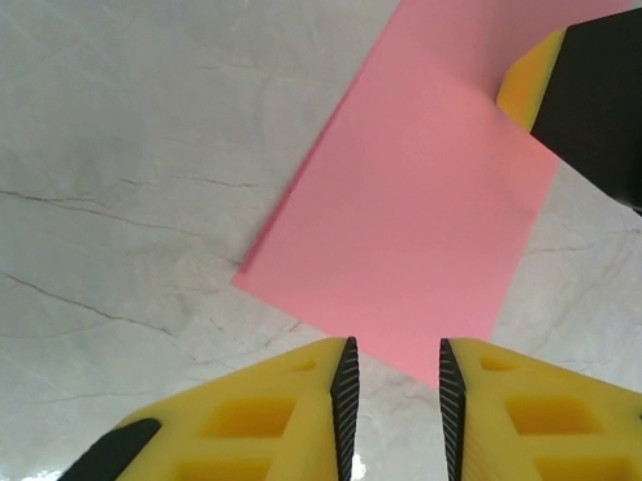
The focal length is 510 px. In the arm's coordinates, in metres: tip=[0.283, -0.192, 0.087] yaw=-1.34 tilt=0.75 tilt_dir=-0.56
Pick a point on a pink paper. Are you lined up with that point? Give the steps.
Pink paper: pixel (391, 246)
Where the gripper would land if lowered vertically: (265, 299)
Error right in the image ≈ 0.043 m
Error up in the image ≈ 0.013 m
Image right, in the arm's axes = (cos(yaw), sin(yaw)) = (cos(-1.34), sin(-1.34)) = (0.229, -0.973)
Image up, in the arm's axes = (-sin(yaw), cos(yaw)) = (0.973, 0.229)
Move = error right · image right + error up · image up = 0.043 · (0.229, -0.973) + 0.013 · (0.973, 0.229) = (0.022, -0.039) m
New position = tip + move = (0.283, -0.192) + (0.022, -0.039) = (0.305, -0.231) m
Distance to move = √(0.022² + (-0.039)²) = 0.045 m
Lined up (within 0.02 m)? 0.045 ≥ 0.02, so no
